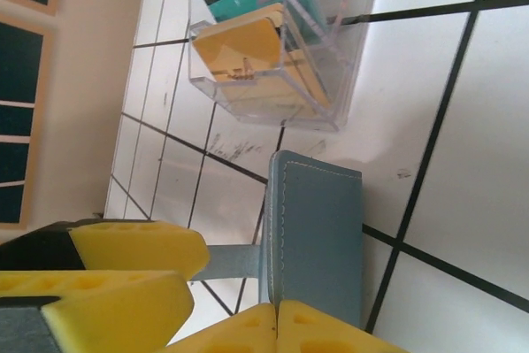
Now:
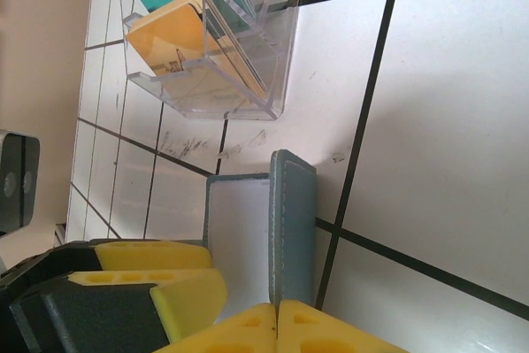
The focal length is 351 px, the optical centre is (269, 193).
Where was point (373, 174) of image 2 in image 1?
[441, 193]
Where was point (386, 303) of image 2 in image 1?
[447, 320]
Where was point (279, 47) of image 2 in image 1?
[346, 61]
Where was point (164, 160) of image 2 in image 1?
[213, 161]
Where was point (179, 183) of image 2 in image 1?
[227, 184]
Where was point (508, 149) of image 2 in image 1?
out of view
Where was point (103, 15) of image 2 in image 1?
[154, 16]
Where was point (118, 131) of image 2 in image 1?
[165, 129]
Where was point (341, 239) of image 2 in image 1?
[401, 253]
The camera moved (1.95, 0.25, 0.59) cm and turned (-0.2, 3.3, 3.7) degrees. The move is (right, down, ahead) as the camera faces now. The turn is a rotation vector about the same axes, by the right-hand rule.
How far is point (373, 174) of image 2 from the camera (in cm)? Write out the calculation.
In image 1: (441, 193)
Lens distortion: small
Corrected for the turn = (441, 193) rotated by (0.2, -3.3, -3.7) degrees = (416, 182)
Parallax in x = 416 - 373 = 43 px
Pixels from centre = 416 - 269 = 147 px
Depth = (focal length * move right - pixels from centre * move ahead) / parallax = (351 * 1.95 - 147 * 0.59) / 43 = (684.45 - 86.73) / 43 = 597.72 / 43 = 13.9 cm
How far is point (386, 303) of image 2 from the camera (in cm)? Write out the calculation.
In image 1: (447, 320)
Lens distortion: small
Corrected for the turn = (447, 320) rotated by (0.2, -3.3, -3.7) degrees = (430, 304)
Parallax in x = 430 - 386 = 44 px
Pixels from centre = 430 - 269 = 161 px
Depth = (focal length * move right - pixels from centre * move ahead) / parallax = (351 * 1.95 - 161 * 0.59) / 44 = (684.45 - 94.99) / 44 = 589.46 / 44 = 13.4 cm
